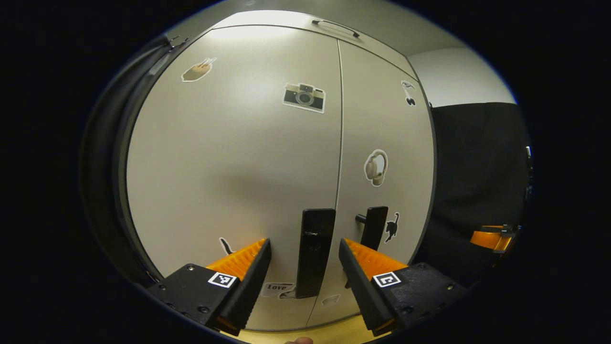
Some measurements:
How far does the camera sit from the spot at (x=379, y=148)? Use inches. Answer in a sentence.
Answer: Looking through the camera, the spot at (x=379, y=148) is about 7.2 inches away.
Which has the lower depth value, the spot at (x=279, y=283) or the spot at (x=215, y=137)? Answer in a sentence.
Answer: Of the spot at (x=215, y=137) and the spot at (x=279, y=283), the one nearer the lens is the spot at (x=215, y=137).
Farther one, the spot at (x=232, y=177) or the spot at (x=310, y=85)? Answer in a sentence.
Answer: Of the spot at (x=232, y=177) and the spot at (x=310, y=85), the one farther from the camera is the spot at (x=310, y=85).
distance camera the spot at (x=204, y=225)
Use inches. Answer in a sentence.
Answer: The spot at (x=204, y=225) sits 4.7 inches from the camera.
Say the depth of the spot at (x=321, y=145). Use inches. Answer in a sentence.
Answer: From the viewpoint of this photo, the spot at (x=321, y=145) is 6.2 inches away.
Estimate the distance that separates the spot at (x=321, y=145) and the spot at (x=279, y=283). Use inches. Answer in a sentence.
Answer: A string stretched from the spot at (x=321, y=145) to the spot at (x=279, y=283) would measure 7.9 inches.
